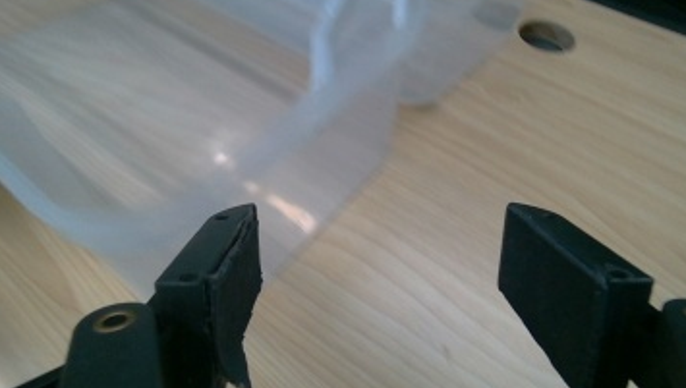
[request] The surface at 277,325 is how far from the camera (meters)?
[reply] 0.205
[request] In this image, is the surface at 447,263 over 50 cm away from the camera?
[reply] Nope.
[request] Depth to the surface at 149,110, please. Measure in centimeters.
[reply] 29.0
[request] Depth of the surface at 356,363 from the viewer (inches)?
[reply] 7.7
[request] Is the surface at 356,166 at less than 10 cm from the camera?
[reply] Nope.
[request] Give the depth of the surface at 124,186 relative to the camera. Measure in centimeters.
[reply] 25.2
